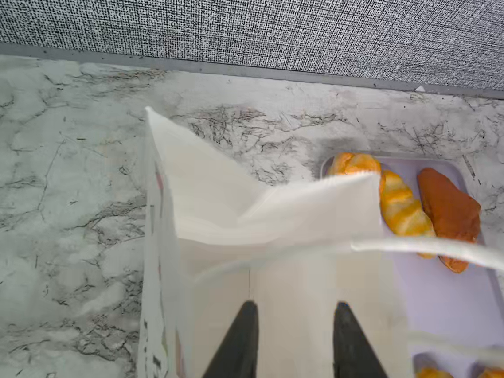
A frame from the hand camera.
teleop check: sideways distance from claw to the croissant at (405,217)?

Right: 160 millimetres

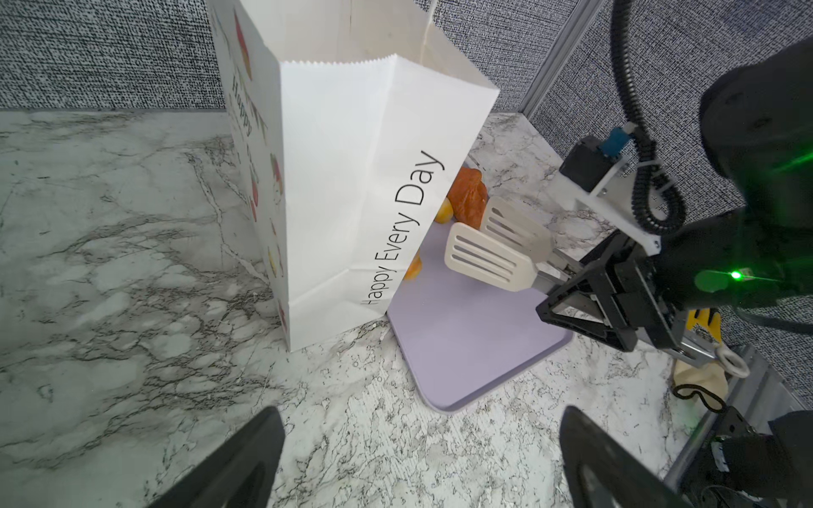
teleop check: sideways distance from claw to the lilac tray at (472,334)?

Right: 75 millimetres

